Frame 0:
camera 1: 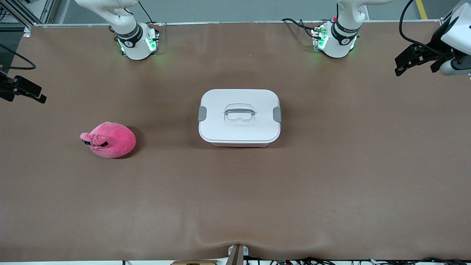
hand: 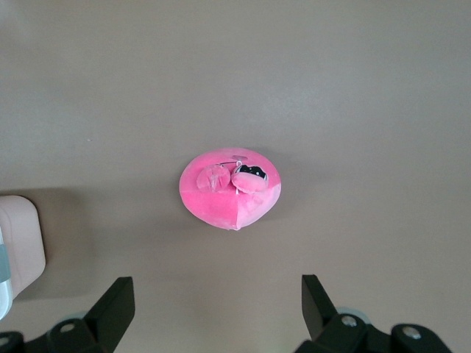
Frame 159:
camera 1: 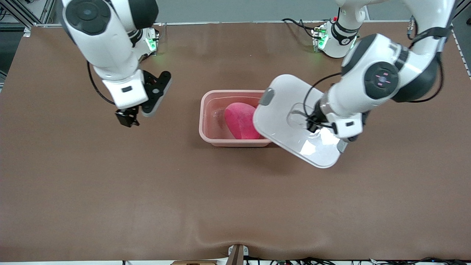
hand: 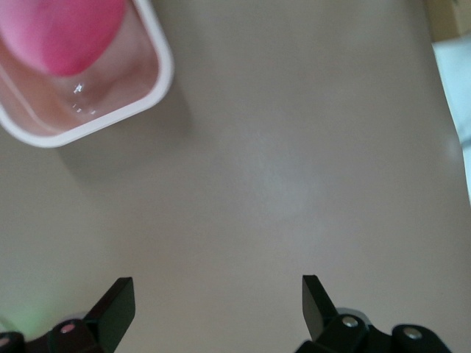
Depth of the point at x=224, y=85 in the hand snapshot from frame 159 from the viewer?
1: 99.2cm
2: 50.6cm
2: 50.6cm
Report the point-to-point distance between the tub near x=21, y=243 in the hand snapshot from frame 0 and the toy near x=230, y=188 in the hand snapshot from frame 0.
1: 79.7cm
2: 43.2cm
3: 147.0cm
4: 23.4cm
2: 43.2cm
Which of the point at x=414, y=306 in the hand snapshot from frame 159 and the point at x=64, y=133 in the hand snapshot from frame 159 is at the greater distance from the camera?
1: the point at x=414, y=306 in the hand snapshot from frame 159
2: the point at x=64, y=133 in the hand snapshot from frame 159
1: the point at x=414, y=306 in the hand snapshot from frame 159
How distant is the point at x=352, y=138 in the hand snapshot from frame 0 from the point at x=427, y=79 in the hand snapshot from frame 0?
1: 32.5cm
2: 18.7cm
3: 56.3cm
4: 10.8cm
2: 18.7cm
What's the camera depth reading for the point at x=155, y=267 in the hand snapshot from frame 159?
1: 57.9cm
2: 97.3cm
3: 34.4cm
1: 57.9cm
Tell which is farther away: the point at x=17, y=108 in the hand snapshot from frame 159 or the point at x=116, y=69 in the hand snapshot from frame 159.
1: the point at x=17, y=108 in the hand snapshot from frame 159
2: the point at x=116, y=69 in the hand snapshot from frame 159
2: the point at x=116, y=69 in the hand snapshot from frame 159
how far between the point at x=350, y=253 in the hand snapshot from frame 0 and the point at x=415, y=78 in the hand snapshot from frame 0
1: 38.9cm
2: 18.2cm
1: 38.9cm
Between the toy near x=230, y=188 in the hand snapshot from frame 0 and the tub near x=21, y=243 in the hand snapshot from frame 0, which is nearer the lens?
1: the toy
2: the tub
1: the toy
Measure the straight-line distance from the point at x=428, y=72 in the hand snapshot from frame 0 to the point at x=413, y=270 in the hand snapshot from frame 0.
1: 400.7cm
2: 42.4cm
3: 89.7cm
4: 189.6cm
2: 42.4cm
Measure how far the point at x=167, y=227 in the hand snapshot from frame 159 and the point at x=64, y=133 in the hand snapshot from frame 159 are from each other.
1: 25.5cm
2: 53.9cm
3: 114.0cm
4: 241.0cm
1: 25.5cm
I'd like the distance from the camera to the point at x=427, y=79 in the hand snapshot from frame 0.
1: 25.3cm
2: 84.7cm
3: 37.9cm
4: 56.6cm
4: 56.6cm
